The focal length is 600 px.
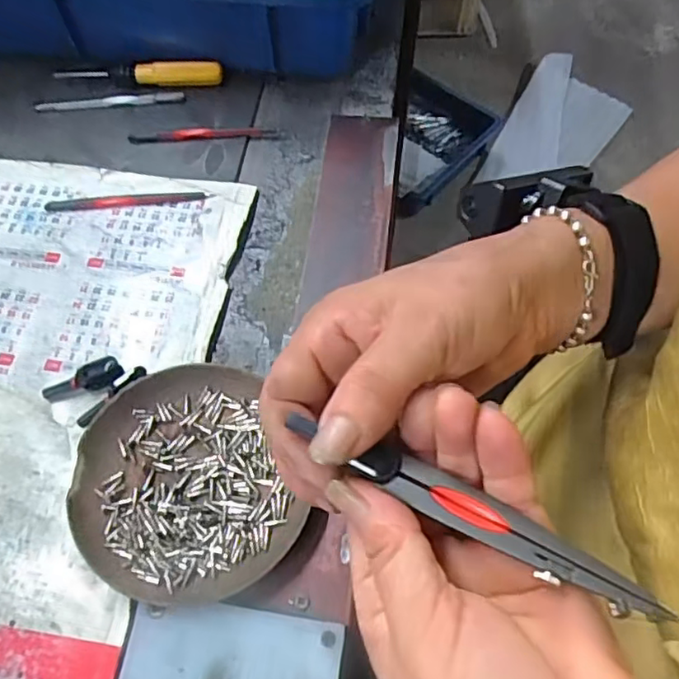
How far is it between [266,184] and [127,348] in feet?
0.474

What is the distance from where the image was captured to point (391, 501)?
196 millimetres

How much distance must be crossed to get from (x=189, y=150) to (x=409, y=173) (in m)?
0.811

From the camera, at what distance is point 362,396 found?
192mm

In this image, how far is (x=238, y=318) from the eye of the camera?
354 mm

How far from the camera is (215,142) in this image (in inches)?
16.56

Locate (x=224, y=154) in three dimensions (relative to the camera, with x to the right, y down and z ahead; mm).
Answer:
(-80, -128, 416)

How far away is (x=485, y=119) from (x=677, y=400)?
1.176 meters

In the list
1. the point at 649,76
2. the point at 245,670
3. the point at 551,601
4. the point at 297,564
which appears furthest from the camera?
the point at 649,76

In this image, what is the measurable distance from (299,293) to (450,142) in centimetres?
102.9

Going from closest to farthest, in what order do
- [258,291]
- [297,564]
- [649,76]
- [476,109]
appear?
[297,564], [258,291], [476,109], [649,76]

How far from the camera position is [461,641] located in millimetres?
164

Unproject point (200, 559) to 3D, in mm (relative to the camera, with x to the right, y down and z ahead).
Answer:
(-64, 102, 277)

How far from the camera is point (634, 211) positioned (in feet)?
0.860

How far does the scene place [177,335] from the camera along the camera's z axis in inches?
13.66

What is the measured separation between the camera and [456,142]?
1276mm

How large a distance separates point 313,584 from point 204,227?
226 mm

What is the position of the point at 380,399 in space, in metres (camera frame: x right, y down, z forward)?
(0.013, 0.019, 0.192)

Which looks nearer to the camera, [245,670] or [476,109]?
[245,670]

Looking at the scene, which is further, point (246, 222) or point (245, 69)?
point (245, 69)

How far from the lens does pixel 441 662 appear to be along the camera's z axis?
162 millimetres

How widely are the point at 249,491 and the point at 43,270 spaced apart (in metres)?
0.199

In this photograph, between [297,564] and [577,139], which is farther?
[577,139]
